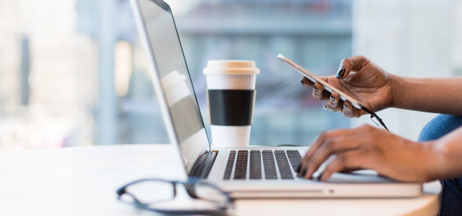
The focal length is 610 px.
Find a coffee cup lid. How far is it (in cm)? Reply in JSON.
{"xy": [231, 67], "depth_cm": 104.1}
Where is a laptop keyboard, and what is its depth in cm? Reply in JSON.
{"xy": [256, 164], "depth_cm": 78.2}
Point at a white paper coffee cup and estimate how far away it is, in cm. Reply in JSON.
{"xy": [230, 101], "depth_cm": 104.9}
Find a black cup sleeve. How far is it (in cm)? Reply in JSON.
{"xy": [231, 107], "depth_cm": 105.2}
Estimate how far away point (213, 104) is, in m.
1.064
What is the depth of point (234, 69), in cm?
103.6
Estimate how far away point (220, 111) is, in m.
1.058
